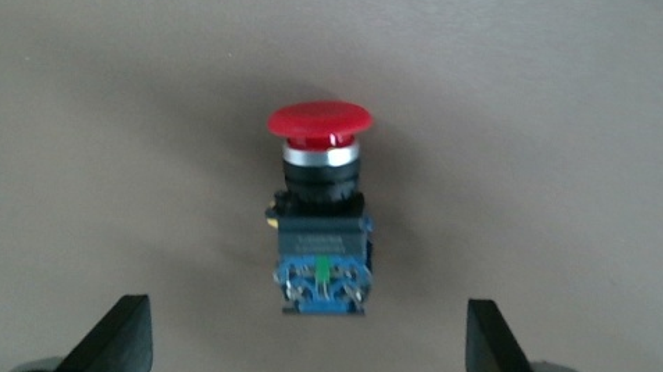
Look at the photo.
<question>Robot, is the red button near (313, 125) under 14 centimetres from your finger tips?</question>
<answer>yes</answer>
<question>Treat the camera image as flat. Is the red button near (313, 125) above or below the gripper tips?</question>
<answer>above</answer>
